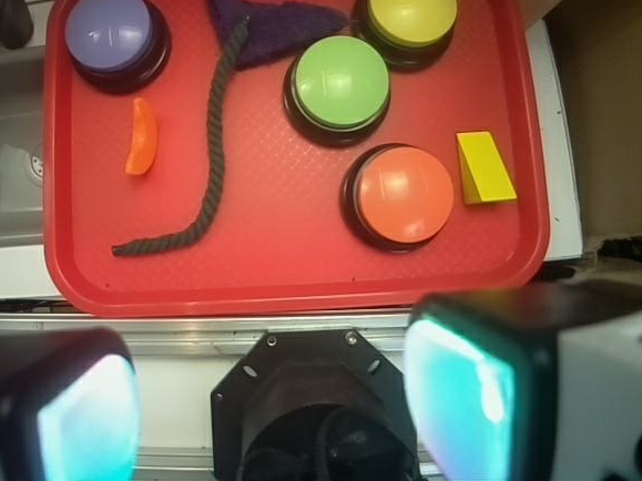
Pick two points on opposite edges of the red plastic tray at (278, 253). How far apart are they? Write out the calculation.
Physical size: about 43.9 cm
Edge pixels: (44, 144), (536, 117)
Size in the image = sqrt((536 - 44)^2 + (144 - 117)^2) = 493 px
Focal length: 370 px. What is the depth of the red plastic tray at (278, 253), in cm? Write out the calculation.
Distance from the camera = focal length * physical size / size in the image = 370 * 43.9 / 493 = 32.9 cm
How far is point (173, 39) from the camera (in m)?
0.33
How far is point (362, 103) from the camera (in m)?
0.29
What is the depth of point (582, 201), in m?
0.34
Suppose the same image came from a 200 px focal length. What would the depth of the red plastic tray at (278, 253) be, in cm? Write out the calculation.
Distance from the camera = focal length * physical size / size in the image = 200 * 43.9 / 493 = 17.8 cm
